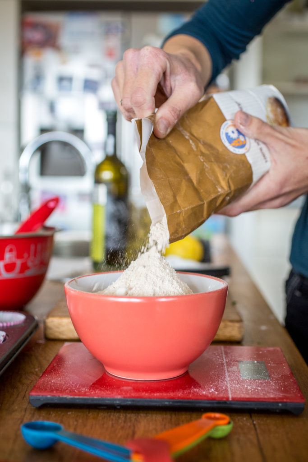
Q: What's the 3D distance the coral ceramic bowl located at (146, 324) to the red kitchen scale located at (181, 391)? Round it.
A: ~7cm
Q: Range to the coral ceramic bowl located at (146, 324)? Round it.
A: It's 62cm away.
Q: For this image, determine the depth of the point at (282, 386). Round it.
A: 63cm from the camera.
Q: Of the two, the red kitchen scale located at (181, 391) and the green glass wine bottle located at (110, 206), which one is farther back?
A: The green glass wine bottle is further.
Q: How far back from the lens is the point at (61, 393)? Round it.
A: Around 61cm.
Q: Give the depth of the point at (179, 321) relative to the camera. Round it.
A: Somewhere near 63cm.
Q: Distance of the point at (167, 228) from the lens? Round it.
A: Close to 73cm.
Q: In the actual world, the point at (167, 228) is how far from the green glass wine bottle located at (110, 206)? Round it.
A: Close to 51cm.
